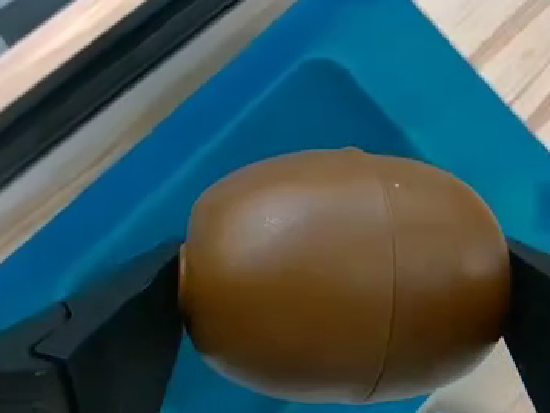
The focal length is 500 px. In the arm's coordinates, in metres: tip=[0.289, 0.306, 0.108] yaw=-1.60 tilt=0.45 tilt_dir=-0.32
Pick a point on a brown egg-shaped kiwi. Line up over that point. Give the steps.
Brown egg-shaped kiwi: at (344, 274)
Going straight down, the gripper lands at: (350, 264)
Offset right in the image ≈ -0.008 m
Offset up in the image ≈ 0.001 m
Image right, in the arm's axes = (cos(yaw), sin(yaw)) = (cos(-1.60), sin(-1.60)) = (-0.029, -1.000)
Image up, in the arm's axes = (-sin(yaw), cos(yaw)) = (1.000, -0.029)
Move = offset right × image right + offset up × image up = -0.008 × (-0.029, -1.000) + 0.001 × (1.000, -0.029) = (0.001, 0.008) m
New position = tip + move = (0.289, 0.306) + (0.001, 0.008) = (0.290, 0.314) m
Distance to move = √(0.001² + 0.008²) = 0.008 m
Lined up before the move (within 0.02 m)? 0.008 < 0.02, so yes
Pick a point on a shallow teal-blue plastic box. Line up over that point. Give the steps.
Shallow teal-blue plastic box: at (426, 97)
Going straight down, the gripper lands at: (350, 264)
Offset right in the image ≈ 0.051 m
Offset up in the image ≈ 0.060 m
Image right, in the arm's axes = (cos(yaw), sin(yaw)) = (cos(-1.60), sin(-1.60)) = (-0.029, -1.000)
Image up, in the arm's axes = (-sin(yaw), cos(yaw)) = (1.000, -0.029)
Move = offset right × image right + offset up × image up = 0.051 × (-0.029, -1.000) + 0.060 × (1.000, -0.029) = (0.059, -0.053) m
New position = tip + move = (0.289, 0.306) + (0.059, -0.053) = (0.348, 0.253) m
Distance to move = √(0.059² + (-0.053)²) = 0.079 m
Lined up before the move (within 0.02 m)? 0.079 ≥ 0.02, so no
